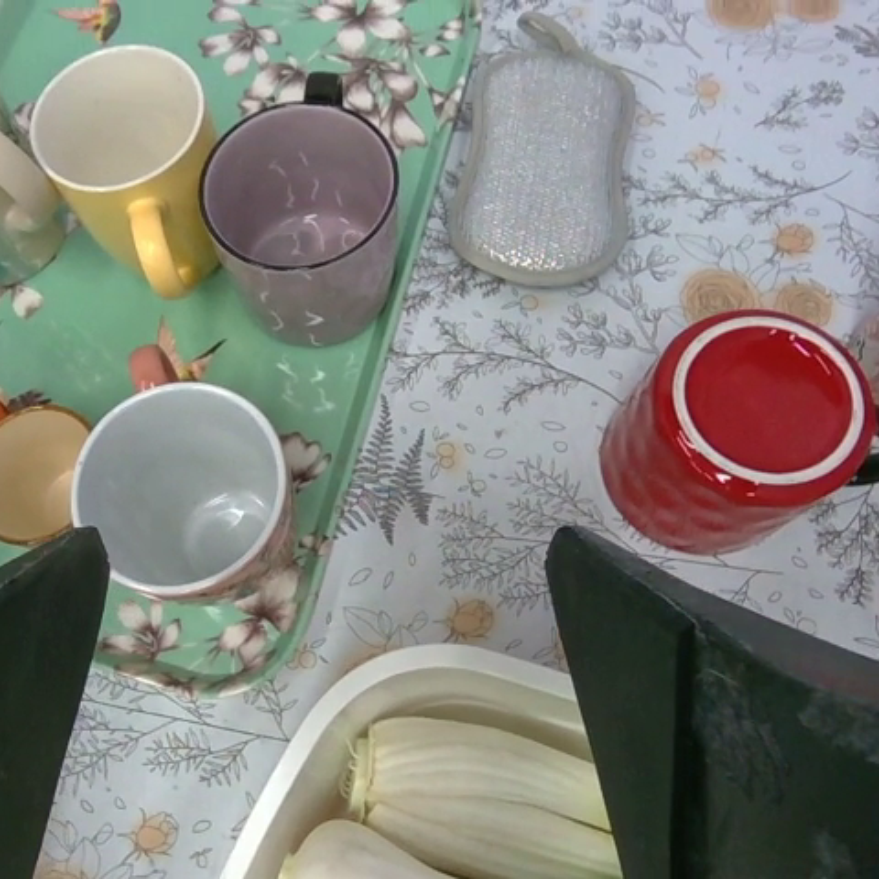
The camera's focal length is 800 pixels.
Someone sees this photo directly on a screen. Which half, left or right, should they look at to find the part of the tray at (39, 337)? left
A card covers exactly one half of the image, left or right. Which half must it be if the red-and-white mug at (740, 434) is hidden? right
